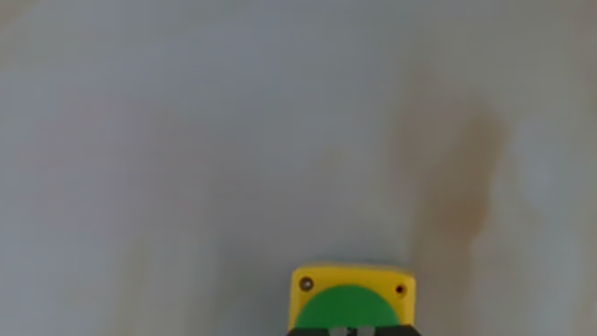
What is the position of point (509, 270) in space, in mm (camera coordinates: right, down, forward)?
(132, 64, 504)

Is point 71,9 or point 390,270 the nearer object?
point 390,270

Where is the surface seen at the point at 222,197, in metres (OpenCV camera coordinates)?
(-0.048, 0.019, 0.521)

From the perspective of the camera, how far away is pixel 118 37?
53.0cm

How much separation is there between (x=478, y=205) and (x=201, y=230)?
0.577 feet

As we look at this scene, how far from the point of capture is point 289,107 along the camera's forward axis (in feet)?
1.703

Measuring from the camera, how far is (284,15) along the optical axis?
1.710 ft

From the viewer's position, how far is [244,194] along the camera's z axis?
0.520 metres

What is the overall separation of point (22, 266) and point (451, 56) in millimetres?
301

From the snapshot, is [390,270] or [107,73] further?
[107,73]

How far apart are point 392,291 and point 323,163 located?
105 mm

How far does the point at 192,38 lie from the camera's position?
20.71 inches

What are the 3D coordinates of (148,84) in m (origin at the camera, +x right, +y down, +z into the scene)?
(-0.095, -0.054, 0.527)

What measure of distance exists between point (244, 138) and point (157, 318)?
12.5 cm

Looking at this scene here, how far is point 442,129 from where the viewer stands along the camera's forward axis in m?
0.510

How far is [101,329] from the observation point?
52.6 cm

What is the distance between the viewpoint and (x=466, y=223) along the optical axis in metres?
0.507

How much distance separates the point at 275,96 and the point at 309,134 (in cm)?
3.3

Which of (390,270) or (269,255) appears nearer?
(390,270)

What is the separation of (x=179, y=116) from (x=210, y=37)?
0.179 ft

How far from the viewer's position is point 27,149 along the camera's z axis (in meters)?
0.533
